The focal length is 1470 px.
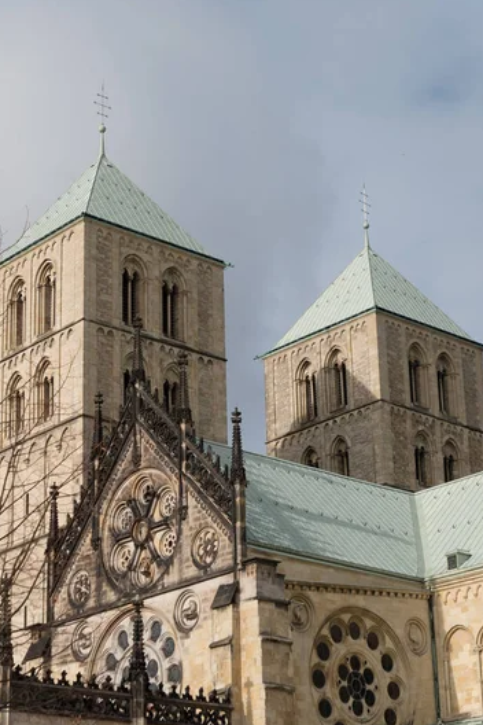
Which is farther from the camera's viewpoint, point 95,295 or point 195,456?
point 95,295

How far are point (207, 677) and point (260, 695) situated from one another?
2.53 metres

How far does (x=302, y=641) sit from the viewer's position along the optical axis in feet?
149

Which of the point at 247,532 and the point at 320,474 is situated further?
the point at 320,474

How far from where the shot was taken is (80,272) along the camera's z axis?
77.1m

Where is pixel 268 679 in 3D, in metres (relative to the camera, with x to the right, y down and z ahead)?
(0.78, 9.19, 42.80)

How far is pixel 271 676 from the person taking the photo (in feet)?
141

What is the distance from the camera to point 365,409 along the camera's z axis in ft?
261

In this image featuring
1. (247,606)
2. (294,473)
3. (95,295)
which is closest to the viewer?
(247,606)

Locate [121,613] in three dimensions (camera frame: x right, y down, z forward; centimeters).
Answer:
(-399, 833, 4898)

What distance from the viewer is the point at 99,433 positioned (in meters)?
53.8

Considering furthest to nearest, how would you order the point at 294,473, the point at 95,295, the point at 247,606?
the point at 95,295
the point at 294,473
the point at 247,606

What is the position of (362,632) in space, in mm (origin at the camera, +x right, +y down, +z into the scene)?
(3955, 8781, 47978)

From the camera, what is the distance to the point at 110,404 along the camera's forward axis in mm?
75142

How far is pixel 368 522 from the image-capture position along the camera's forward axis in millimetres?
53600

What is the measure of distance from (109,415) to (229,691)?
33182mm

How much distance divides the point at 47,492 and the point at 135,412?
67.8 ft

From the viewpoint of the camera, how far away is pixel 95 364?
75405mm

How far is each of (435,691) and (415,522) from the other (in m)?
8.62

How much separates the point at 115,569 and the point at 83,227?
31.2m

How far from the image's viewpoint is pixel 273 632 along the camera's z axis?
143 feet

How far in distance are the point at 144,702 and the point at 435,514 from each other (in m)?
18.4
